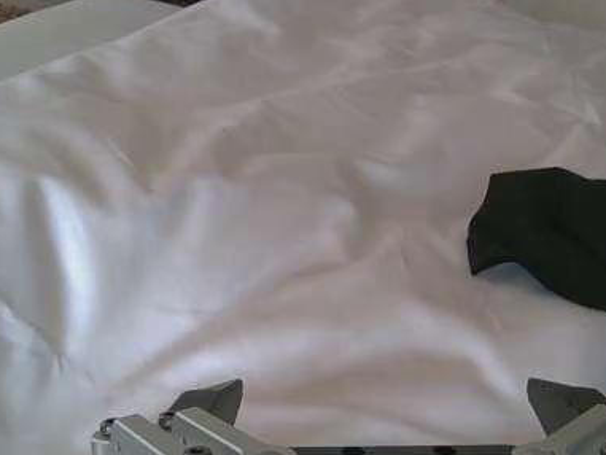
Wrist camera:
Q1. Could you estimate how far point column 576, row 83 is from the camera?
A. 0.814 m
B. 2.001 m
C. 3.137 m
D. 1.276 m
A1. A

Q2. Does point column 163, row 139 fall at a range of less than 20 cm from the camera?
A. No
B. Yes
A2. A

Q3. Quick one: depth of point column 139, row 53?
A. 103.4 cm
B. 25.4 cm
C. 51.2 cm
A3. C

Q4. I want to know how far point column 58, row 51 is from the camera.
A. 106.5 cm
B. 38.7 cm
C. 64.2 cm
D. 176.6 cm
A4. A

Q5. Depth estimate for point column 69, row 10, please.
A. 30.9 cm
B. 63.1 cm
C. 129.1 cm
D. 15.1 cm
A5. C

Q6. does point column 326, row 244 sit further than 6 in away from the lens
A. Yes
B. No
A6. A

